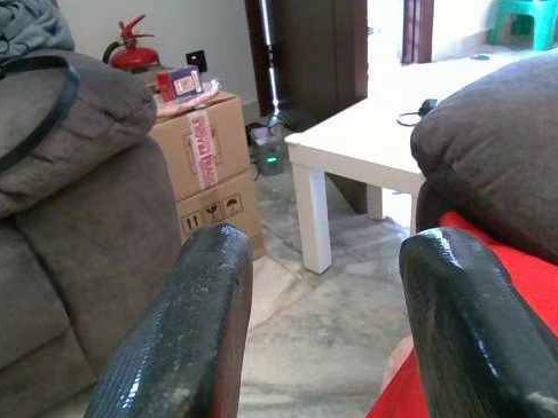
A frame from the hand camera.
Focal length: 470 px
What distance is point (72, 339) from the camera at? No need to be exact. ~759 mm
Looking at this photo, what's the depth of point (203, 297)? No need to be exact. ~69 mm
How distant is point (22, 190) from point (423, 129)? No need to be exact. ~500 mm
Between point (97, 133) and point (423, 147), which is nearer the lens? Point (423, 147)
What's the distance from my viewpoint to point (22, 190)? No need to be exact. ~605 mm
